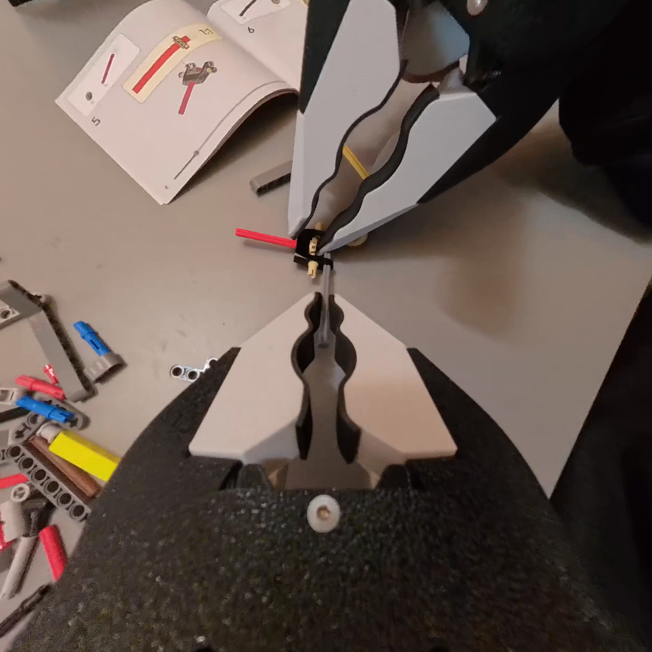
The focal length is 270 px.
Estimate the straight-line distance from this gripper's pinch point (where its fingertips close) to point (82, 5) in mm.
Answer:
284

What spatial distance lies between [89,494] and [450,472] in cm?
15.9

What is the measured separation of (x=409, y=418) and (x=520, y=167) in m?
0.236

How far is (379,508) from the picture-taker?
5.1 centimetres

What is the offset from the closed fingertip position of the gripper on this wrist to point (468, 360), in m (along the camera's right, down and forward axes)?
(0.087, 0.036, 0.015)

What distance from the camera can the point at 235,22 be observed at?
0.205m

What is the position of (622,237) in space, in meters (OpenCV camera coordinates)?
(0.221, -0.066, 0.204)

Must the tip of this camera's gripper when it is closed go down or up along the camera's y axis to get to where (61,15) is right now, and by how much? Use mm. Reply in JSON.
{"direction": "up", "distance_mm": 206}

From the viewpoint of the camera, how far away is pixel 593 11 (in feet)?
0.267

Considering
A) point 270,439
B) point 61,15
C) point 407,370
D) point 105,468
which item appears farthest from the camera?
point 61,15

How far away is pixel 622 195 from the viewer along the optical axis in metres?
0.206

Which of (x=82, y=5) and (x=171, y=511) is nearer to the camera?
(x=171, y=511)

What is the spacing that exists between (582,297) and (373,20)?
20.5 centimetres

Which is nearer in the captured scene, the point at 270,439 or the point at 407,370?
the point at 270,439

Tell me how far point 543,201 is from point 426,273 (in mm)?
116

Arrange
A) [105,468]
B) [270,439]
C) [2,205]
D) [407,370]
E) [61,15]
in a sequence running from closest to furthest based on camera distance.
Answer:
1. [270,439]
2. [407,370]
3. [105,468]
4. [2,205]
5. [61,15]

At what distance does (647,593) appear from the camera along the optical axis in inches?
5.49

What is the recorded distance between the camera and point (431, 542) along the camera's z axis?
4.7cm

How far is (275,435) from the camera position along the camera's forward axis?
0.068 m

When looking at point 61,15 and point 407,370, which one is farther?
point 61,15

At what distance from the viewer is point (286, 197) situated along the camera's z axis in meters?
0.181

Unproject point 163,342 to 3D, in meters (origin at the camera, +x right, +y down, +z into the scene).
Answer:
(-0.089, 0.009, 0.151)

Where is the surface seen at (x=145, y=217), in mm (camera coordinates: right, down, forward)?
(-110, -66, 167)

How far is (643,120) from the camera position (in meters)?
0.148

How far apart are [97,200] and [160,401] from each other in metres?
0.128

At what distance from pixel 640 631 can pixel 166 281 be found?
311mm

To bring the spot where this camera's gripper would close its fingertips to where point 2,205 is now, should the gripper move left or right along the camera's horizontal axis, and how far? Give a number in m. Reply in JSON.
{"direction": "left", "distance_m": 0.187}
